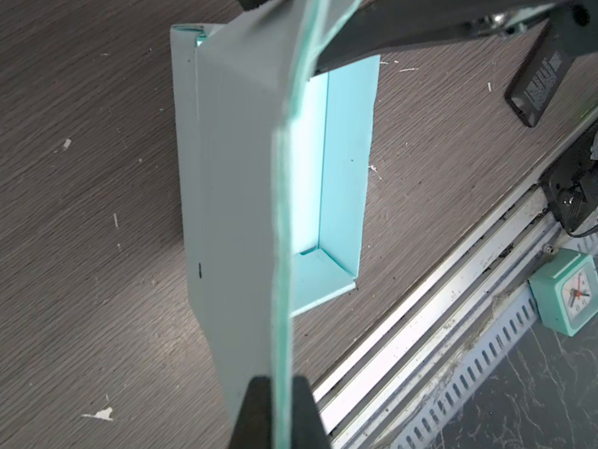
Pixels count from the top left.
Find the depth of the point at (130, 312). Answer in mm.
approx. 285 mm

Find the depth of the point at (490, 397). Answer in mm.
approx. 440 mm

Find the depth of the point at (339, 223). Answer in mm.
approx. 265 mm

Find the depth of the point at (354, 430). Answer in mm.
approx. 377 mm

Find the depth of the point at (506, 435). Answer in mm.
approx. 457 mm

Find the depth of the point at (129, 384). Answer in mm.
approx. 294 mm

